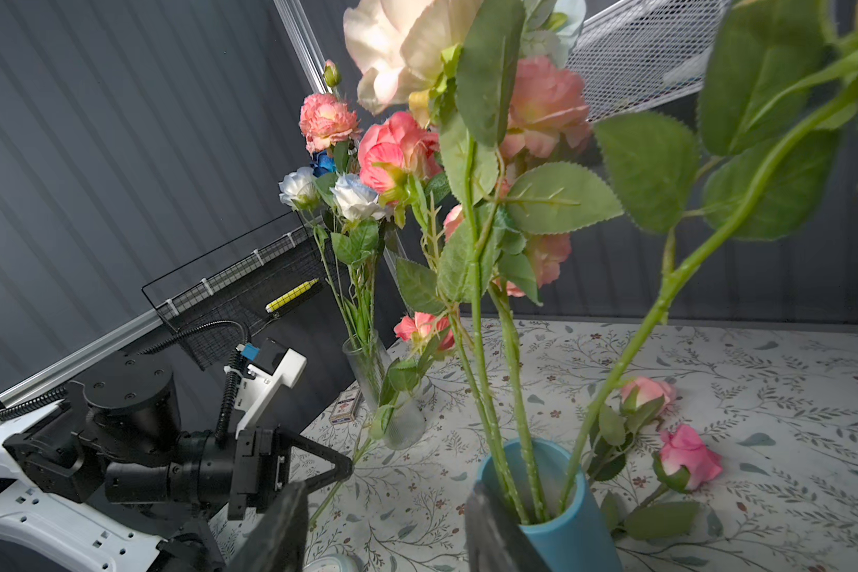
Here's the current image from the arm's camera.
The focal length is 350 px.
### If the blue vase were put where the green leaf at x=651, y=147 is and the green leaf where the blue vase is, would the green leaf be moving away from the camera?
Yes

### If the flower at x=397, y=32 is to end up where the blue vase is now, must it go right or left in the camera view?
Right

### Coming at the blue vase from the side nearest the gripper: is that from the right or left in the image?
Left

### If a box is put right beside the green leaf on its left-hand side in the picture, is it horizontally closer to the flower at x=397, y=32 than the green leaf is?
Yes

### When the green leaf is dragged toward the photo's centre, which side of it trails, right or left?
Right

